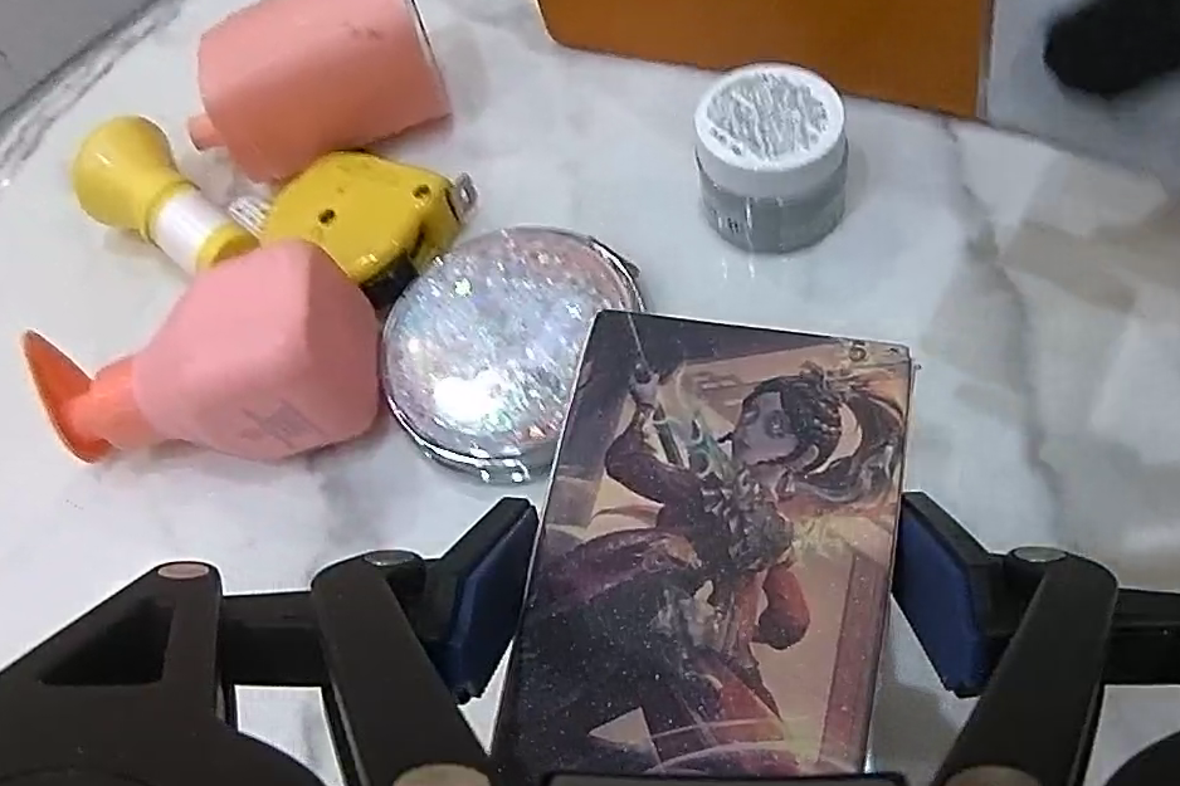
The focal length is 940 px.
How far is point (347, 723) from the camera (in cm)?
6.8
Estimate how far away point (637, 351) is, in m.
0.15
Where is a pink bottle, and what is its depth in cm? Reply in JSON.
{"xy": [266, 357], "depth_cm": 20.0}
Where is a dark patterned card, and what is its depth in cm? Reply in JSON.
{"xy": [720, 517], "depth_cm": 13.5}
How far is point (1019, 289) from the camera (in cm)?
24.8
